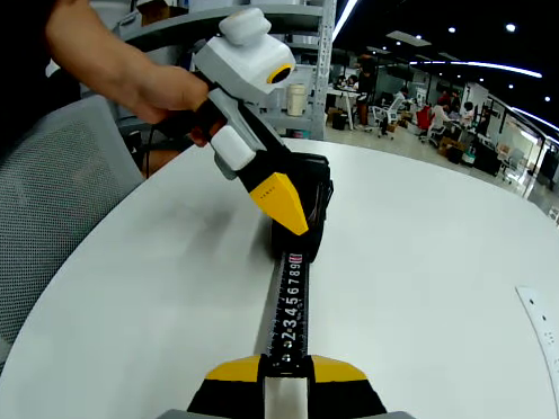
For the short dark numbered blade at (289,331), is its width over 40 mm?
nope
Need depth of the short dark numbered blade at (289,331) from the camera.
About 131 mm from the camera.
